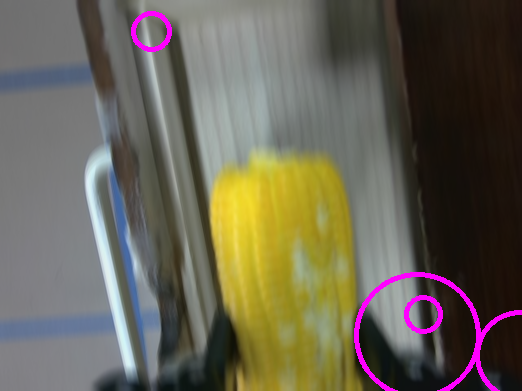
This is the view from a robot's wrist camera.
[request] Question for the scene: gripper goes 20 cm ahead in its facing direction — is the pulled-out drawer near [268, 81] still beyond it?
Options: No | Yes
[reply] No
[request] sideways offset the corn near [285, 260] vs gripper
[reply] Left by 0.4 cm
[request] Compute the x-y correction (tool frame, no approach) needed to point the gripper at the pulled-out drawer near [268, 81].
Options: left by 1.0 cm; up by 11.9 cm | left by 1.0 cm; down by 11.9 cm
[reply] left by 1.0 cm; up by 11.9 cm
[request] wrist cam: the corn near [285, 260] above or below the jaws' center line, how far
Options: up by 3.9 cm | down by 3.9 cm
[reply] up by 3.9 cm
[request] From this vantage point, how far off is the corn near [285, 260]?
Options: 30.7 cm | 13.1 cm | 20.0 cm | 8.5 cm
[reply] 13.1 cm
